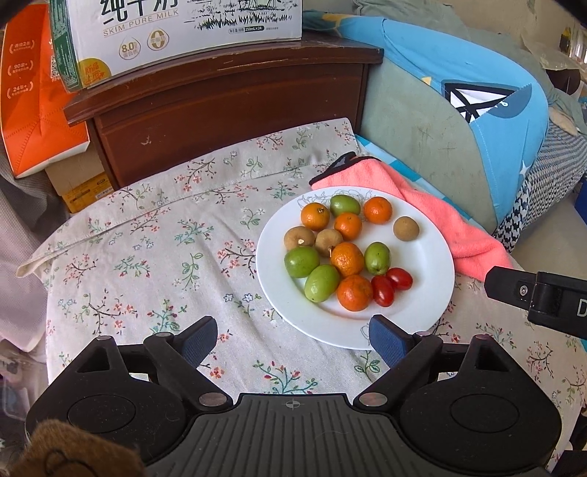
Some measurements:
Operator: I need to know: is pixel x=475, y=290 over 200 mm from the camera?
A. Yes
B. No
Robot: A.
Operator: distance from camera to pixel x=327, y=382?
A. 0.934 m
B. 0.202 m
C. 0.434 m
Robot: B.
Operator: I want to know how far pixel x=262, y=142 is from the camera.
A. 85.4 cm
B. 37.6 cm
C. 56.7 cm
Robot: B.
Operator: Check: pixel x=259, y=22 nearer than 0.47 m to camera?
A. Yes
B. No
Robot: A.
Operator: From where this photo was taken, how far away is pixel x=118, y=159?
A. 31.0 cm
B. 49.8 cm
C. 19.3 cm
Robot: A.
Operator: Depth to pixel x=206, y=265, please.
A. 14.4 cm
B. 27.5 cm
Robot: B.
